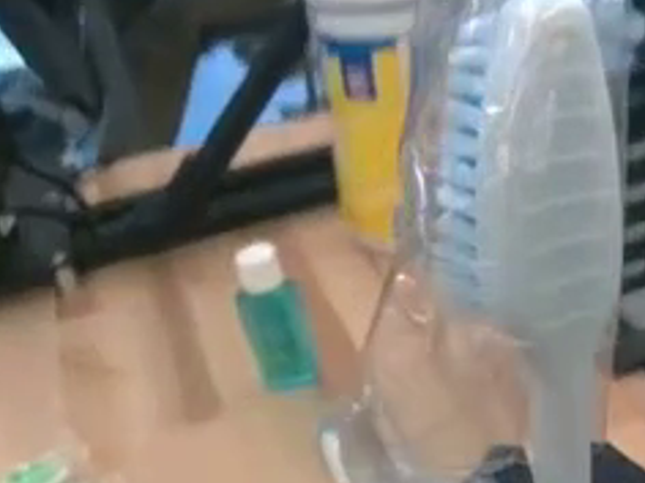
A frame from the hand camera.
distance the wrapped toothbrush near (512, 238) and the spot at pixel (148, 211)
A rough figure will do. Around 65 centimetres
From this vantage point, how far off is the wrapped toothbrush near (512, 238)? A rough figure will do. Around 8 centimetres
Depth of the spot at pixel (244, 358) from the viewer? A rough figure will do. Around 57 centimetres
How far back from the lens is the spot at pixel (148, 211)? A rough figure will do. Around 71 centimetres
